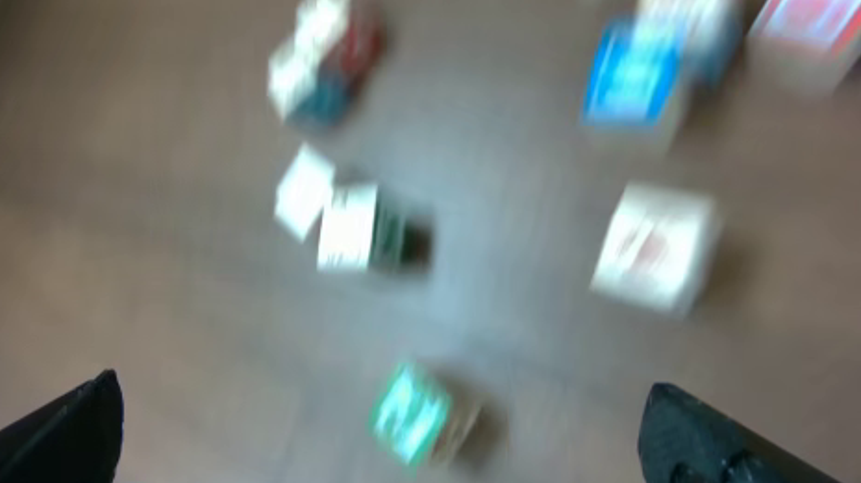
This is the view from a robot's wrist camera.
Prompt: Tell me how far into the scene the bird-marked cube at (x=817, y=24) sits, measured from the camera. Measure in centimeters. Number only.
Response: 20.5

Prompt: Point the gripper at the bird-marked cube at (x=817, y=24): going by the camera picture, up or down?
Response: up

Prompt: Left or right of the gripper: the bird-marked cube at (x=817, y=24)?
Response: right

